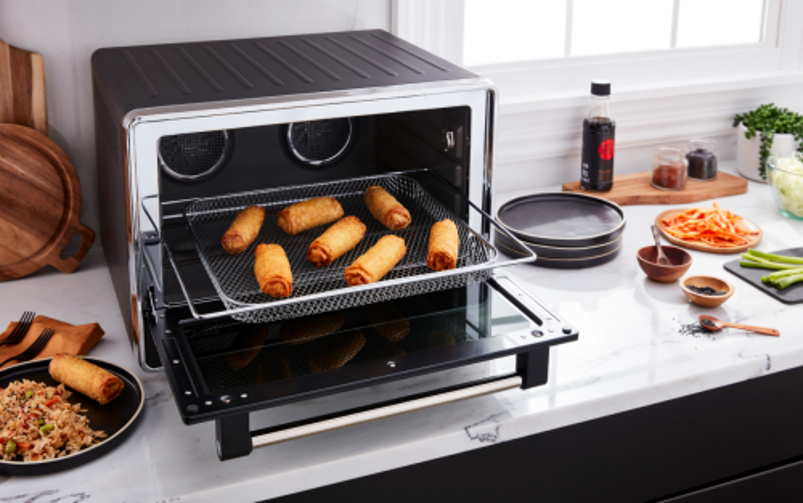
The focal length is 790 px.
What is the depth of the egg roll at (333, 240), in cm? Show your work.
Edge pixels: (311, 262), (361, 220)
True size across the line of sight ≈ 9.1 cm
Size in the image = sqrt((361 - 311)^2 + (262 - 220)^2) = 65 px
Distance from the camera = focal length * true size / size in the image = 790 * 9.1 / 65 = 110.6 cm
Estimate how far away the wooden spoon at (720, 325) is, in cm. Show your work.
Edge pixels: (698, 319), (779, 336)
True size across the line of sight ≈ 12.5 cm
Size in the image = sqrt((779 - 698)^2 + (336 - 319)^2) = 83 px
Distance from the camera = focal length * true size / size in the image = 790 * 12.5 / 83 = 119.0 cm
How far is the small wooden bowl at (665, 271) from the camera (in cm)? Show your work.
Edge pixels: (637, 261), (692, 261)
True size across the line of sight ≈ 9.3 cm
Size in the image = 692 - 637 = 55 px
Distance from the camera = focal length * true size / size in the image = 790 * 9.3 / 55 = 133.6 cm
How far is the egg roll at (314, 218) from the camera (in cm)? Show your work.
Edge pixels: (277, 224), (340, 204)
True size across the line of sight ≈ 10.0 cm
Size in the image = sqrt((340 - 277)^2 + (224 - 204)^2) = 66 px
Distance from the camera = focal length * true size / size in the image = 790 * 10.0 / 66 = 119.7 cm
